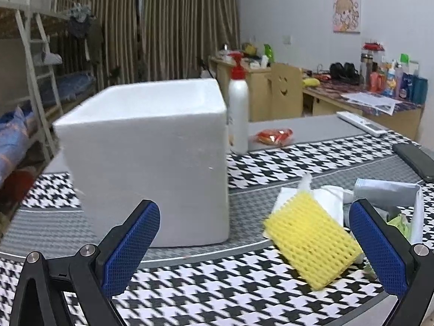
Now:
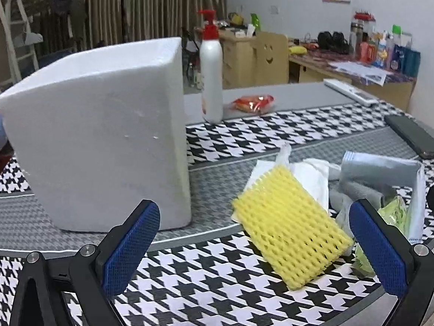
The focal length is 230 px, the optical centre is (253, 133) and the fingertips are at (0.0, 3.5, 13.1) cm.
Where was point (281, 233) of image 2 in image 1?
[306, 245]
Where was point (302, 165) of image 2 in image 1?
[321, 191]
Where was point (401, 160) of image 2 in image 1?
[404, 184]
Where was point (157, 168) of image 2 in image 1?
[205, 194]
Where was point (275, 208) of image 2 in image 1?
[300, 225]
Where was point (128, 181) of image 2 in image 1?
[176, 202]
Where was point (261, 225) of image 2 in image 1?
[289, 239]
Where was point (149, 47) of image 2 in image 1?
[188, 88]
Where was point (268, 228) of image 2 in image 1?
[295, 242]
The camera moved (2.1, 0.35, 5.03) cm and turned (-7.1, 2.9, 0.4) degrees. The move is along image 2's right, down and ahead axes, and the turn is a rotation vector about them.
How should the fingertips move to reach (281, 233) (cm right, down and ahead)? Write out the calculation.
Same point in image 1: (306, 245)
Lens distortion: too large to triangulate
Estimated depth ≈ 18.6 cm
Right of the camera ≈ 2.4 cm
Down from the camera ≈ 8.6 cm
From the fingertips = (right, down, depth) - fingertips = (2.4, 8.6, 18.6) - (0.0, 3.5, 13.1) = (2.4, 5.1, 5.5) cm
Would closing now pinch that exact spot? no
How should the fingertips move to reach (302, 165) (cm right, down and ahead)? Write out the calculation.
Same point in image 1: (321, 191)
Lens distortion: small
Without the rotation = (321, 191) rotated by (7.1, -2.9, -0.4) degrees = (307, 160)
Shift in x = 307 - 302 = 5 px, too small to triangulate
Estimated depth ≈ 28.2 cm
Right of the camera ≈ 6.2 cm
Down from the camera ≈ 4.0 cm
From the fingertips = (right, down, depth) - fingertips = (6.2, 4.0, 28.2) - (0.0, 3.5, 13.1) = (6.2, 0.5, 15.1) cm
Would closing now pinch that exact spot? no
